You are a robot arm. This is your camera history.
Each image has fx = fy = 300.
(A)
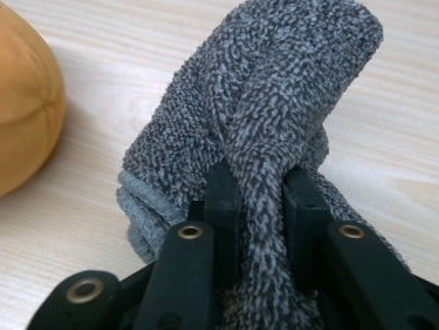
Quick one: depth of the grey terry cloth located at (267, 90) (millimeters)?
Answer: 92
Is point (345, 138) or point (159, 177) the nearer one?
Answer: point (159, 177)
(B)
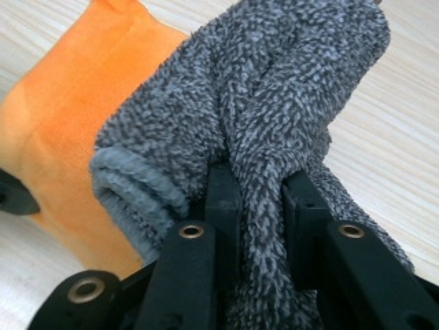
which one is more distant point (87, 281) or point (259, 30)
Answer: point (259, 30)
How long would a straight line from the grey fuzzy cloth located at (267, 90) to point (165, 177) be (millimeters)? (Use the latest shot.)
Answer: 41
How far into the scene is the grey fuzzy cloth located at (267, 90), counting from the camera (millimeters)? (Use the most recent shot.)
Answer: 93
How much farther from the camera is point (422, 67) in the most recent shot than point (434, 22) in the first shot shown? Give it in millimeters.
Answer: 63
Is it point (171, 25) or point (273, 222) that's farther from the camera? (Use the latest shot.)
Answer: point (171, 25)
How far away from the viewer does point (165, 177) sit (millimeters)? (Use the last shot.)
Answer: 88
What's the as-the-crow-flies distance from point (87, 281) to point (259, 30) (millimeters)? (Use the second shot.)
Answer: 89
